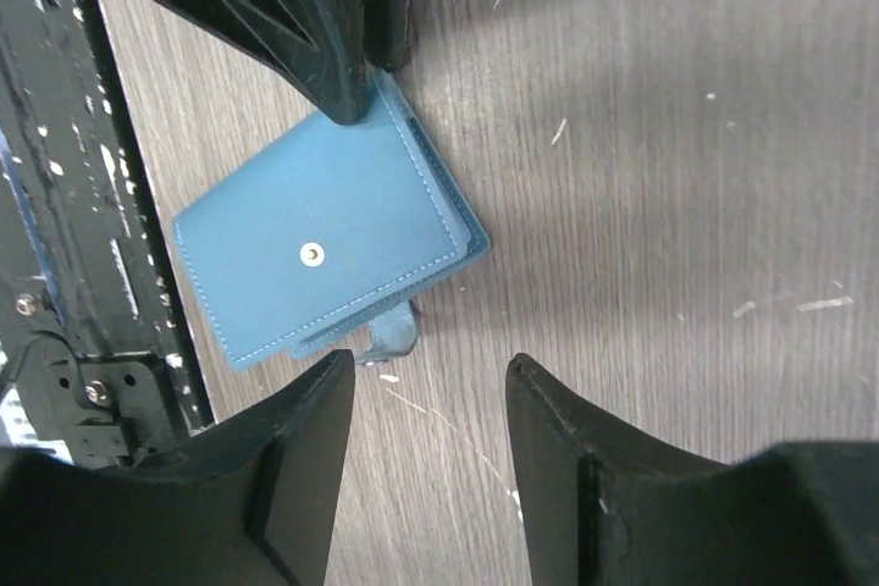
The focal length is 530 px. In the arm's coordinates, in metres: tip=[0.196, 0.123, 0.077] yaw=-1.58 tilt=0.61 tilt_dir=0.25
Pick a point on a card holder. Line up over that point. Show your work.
Card holder: pixel (337, 226)
Where the gripper would land: (459, 294)
Gap right in the picture ≈ -0.039 m
Gap up in the picture ≈ 0.032 m
Picture right, in the arm's axes = (cos(yaw), sin(yaw)) = (cos(-1.58), sin(-1.58)) = (-0.009, -1.000)
Picture up, in the arm's axes = (-sin(yaw), cos(yaw)) = (1.000, -0.009)
Move = gap right × picture right + gap up × picture up = -0.039 × (-0.009, -1.000) + 0.032 × (1.000, -0.009) = (0.032, 0.039) m
Target = tip + move = (0.196, 0.123) + (0.032, 0.039) = (0.228, 0.162) m
Distance to move = √(0.032² + 0.039²) = 0.050 m
Lined up already (within 0.02 m)? 0.050 ≥ 0.02, so no
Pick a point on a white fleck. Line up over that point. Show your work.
White fleck: pixel (836, 302)
Where the gripper would land: (459, 294)
Gap right in the picture ≈ 0.137 m
Gap up in the picture ≈ 0.005 m
Picture right, in the arm's axes = (cos(yaw), sin(yaw)) = (cos(-1.58), sin(-1.58)) = (-0.009, -1.000)
Picture up, in the arm's axes = (-sin(yaw), cos(yaw)) = (1.000, -0.009)
Move = gap right × picture right + gap up × picture up = 0.137 × (-0.009, -1.000) + 0.005 × (1.000, -0.009) = (0.004, -0.137) m
Target = tip + move = (0.196, 0.123) + (0.004, -0.137) = (0.200, -0.014) m
Distance to move = √(0.004² + (-0.137)²) = 0.137 m
Lined up already (within 0.02 m)? 0.137 ≥ 0.02, so no
